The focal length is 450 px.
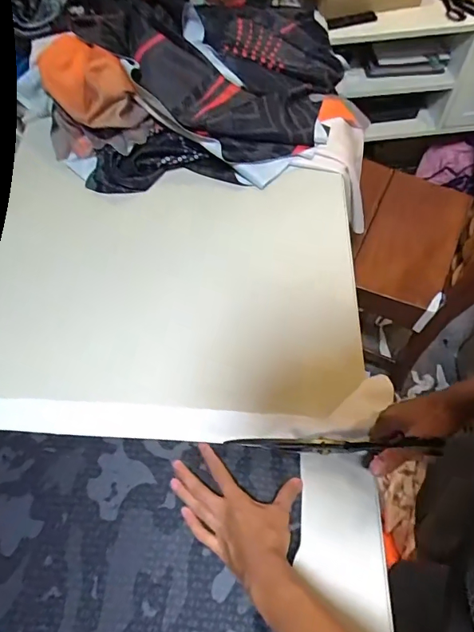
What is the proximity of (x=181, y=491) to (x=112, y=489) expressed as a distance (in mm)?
86

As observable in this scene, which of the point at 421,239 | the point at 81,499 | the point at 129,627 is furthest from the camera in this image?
the point at 421,239

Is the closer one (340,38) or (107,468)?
(107,468)

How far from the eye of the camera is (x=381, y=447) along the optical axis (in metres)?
0.497

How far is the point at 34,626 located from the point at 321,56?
0.955 m

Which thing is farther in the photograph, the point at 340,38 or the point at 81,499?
the point at 340,38

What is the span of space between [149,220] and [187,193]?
0.086 meters

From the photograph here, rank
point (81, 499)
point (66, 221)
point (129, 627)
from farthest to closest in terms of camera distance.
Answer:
1. point (66, 221)
2. point (81, 499)
3. point (129, 627)

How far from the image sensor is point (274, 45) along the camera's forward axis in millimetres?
787

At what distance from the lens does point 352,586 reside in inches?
18.54

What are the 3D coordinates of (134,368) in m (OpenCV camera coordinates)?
(-0.195, 0.100, 0.848)

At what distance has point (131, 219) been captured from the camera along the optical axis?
2.626 feet

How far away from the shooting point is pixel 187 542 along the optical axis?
0.501 meters

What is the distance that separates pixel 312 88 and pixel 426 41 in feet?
2.041

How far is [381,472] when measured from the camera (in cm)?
46.5

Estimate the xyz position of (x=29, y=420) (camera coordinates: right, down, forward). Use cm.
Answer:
(-26.8, 13.4, 57.4)

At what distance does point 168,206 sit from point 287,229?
0.220 m

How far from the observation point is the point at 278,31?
30.95 inches

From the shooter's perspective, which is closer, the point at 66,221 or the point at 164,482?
the point at 164,482

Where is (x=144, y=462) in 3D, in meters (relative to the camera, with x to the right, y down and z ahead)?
(-0.113, 0.180, 0.548)

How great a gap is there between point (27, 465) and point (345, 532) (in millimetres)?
388

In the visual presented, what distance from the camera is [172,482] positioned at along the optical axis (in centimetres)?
52.5

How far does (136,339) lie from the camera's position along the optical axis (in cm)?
85.2
